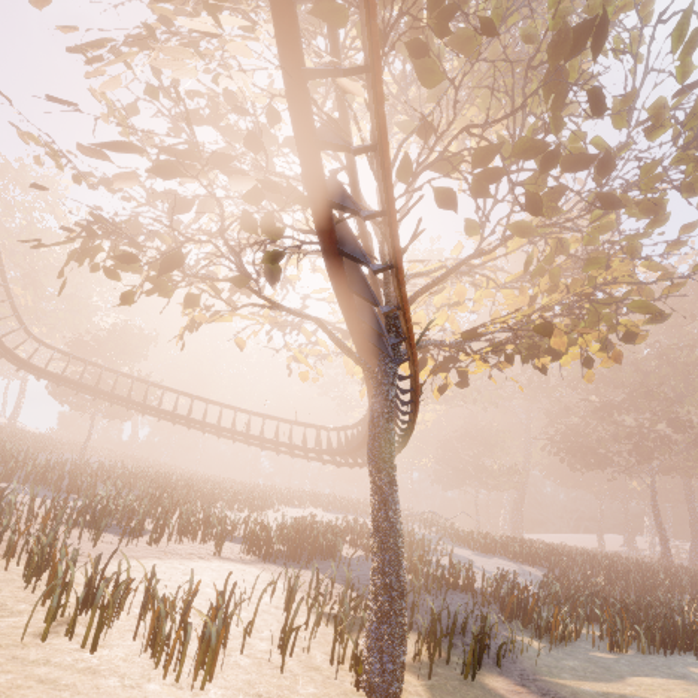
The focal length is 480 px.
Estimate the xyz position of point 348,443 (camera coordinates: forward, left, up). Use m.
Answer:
(24.15, 0.00, -4.93)

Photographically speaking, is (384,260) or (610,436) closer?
(384,260)

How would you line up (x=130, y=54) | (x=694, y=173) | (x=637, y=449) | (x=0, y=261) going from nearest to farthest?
(x=130, y=54), (x=694, y=173), (x=0, y=261), (x=637, y=449)

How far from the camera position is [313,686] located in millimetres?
7762

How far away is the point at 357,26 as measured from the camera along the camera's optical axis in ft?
31.4

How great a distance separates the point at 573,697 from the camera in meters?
9.23

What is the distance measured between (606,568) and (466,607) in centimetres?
2190

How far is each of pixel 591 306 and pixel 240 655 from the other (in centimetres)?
1107

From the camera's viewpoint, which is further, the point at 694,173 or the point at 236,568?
the point at 236,568

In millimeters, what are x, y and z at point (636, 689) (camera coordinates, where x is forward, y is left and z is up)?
(10161, -6531, -7761)

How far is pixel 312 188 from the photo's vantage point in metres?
7.94

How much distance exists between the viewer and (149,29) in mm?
7321

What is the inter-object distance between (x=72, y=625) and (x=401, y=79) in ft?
47.4

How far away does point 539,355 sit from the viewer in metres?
14.3

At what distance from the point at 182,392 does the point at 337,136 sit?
23656 mm

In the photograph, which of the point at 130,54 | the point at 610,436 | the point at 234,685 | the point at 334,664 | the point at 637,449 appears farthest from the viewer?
the point at 610,436

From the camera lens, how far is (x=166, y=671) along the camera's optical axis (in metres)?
7.12

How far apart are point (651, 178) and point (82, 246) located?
12.8 m

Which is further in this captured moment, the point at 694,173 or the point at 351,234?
the point at 694,173

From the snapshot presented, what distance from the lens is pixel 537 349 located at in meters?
14.2

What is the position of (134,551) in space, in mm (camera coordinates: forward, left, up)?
(13905, 6311, -6024)

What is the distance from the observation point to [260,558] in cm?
1592

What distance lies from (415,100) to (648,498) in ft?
254
